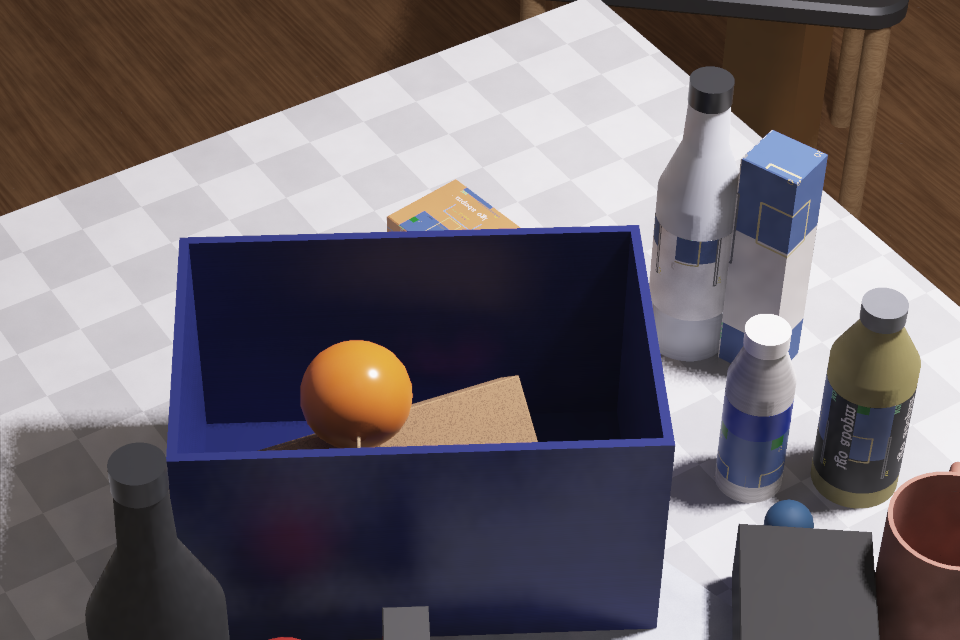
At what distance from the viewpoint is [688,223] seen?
1.566m

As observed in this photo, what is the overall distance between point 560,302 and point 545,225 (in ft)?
0.772

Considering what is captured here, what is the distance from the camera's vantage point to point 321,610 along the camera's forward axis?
4.719ft

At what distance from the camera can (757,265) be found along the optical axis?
1.577m

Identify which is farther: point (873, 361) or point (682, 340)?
point (682, 340)

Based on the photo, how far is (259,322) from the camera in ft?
5.023

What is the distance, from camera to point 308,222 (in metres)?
1.760

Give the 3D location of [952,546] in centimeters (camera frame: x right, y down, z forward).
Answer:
(30.7, 14.7, 148.7)

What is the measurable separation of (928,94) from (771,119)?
330mm

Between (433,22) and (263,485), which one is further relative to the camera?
(433,22)

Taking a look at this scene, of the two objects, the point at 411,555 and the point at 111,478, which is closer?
the point at 111,478

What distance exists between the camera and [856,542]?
1.459 meters

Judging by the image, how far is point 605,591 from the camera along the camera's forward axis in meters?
1.441

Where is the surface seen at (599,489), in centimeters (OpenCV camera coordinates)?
(7.2, 10.2, 137.6)

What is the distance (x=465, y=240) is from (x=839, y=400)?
10.47 inches

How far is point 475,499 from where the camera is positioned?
1376 millimetres

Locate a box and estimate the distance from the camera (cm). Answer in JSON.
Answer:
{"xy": [772, 238], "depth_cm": 155.3}

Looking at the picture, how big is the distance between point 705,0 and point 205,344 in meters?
1.097
